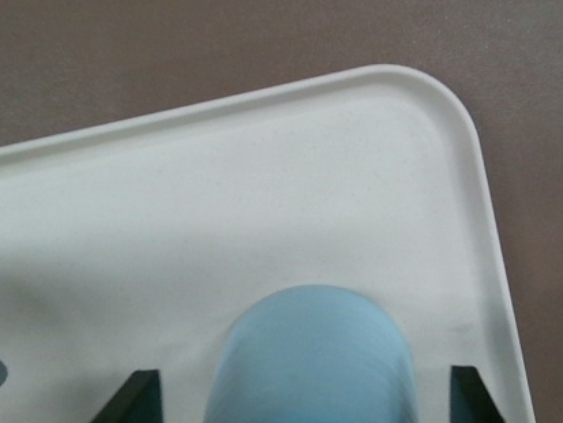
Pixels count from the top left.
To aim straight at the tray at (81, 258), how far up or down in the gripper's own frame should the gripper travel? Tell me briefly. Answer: Estimate: 0.031m up.
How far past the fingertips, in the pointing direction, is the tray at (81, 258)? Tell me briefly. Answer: Approximately 0.033m.
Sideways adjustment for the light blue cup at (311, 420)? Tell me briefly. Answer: I'd say 0.004m to the right.
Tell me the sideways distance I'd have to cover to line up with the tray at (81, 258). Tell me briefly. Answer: About 0.086m to the left, I think.
